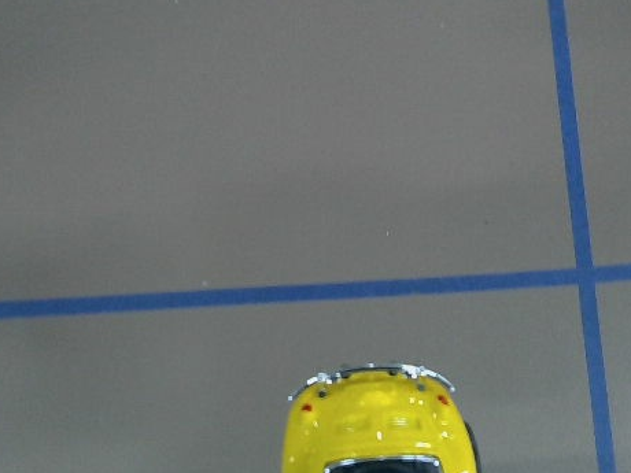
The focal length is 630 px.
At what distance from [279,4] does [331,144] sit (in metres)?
0.091

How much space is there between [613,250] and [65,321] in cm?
32.4

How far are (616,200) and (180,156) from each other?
0.864 ft

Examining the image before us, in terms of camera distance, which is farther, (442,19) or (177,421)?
(442,19)

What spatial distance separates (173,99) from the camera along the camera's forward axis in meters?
0.379

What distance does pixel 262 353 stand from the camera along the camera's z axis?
0.360m

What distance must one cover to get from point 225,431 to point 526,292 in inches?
7.58

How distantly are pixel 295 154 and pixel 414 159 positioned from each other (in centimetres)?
7.1

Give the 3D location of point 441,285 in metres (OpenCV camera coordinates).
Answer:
(0.074, 0.029, 0.370)

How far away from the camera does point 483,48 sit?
39.1cm

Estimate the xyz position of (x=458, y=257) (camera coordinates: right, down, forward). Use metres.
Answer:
(0.085, 0.012, 0.373)

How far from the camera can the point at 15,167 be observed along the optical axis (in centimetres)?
37.0

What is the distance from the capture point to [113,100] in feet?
1.238

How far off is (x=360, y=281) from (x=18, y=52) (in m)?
0.240

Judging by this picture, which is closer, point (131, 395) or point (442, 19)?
point (131, 395)

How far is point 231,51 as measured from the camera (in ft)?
1.261

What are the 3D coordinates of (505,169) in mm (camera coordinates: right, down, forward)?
(115, -41, 382)

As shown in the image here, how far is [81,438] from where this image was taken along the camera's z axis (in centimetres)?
35.0

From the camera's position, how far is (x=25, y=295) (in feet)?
1.182

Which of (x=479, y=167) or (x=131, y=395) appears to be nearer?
(x=131, y=395)

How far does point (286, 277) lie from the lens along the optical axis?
36.7 cm
